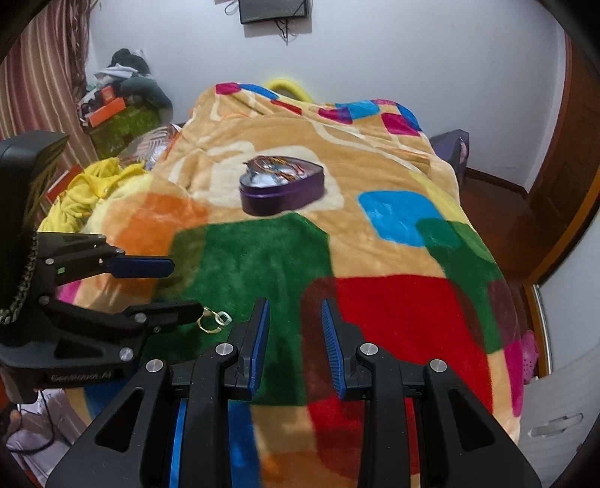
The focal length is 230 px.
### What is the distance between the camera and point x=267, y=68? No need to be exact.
Around 110cm.

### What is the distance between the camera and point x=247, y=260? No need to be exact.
Around 20cm.

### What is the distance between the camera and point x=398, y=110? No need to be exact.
Around 59cm.

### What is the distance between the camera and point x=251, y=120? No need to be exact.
Around 39cm.

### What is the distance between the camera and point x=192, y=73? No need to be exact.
Around 115cm.

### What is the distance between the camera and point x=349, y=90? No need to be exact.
Around 113cm.

